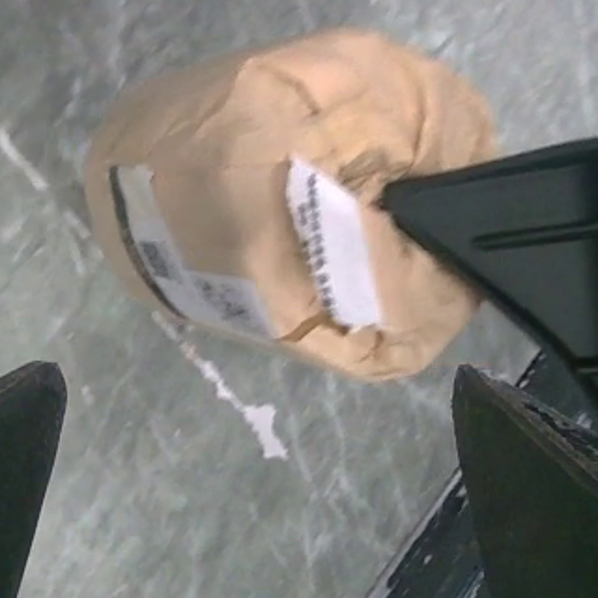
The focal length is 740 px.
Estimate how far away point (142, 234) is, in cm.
24.6
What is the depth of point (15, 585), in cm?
12.3
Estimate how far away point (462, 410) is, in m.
0.149
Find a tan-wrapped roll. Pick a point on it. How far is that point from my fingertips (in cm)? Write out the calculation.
Where the fingertips would meet: pixel (290, 385), depth ≈ 14.9 cm
Tan-wrapped roll: pixel (242, 167), depth ≈ 19.8 cm
Ahead = object depth - fingertip depth = 19.8 - 14.9 = 4.9 cm
Right of the fingertips ≈ -1.3 cm
Down from the fingertips ≈ -5.3 cm
Distance = √(ahead² + right² + down²) = √(4.9² + (-1.3)² + (-5.3)²) = 7.3 cm
